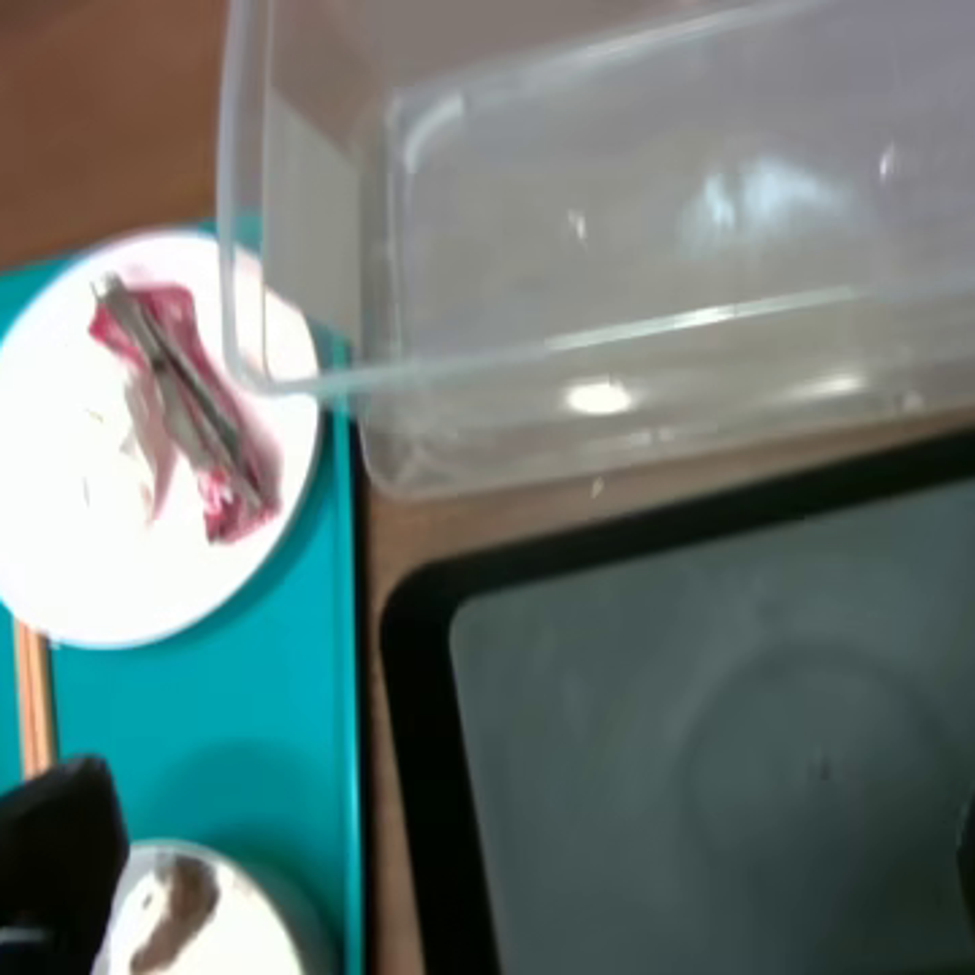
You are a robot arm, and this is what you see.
Which way do you shift the gripper sideways to narrow the gap between it and the red wrapper?
left
To line up with the teal tray @ <215, 713>, does the gripper go right or left?
left
Is the Euclidean distance from the gripper fingertips to the round white plate @ <101, 586> greater than 700 millimeters? Write 1 for yes and 0 for no.
0
With respect to the picture, does the red wrapper head down or up to reach the teal tray @ <215, 713>?
down
Would a 400 millimeters advance of the gripper push its fingertips past the spot where they're even with the red wrapper? Write 1 for yes and 0 for no.
1
If we drive the gripper forward 90 millimeters, do the fingertips go past the point where they'd be even with the teal tray @ <215, 713>? Write 1 for yes and 0 for no.
0
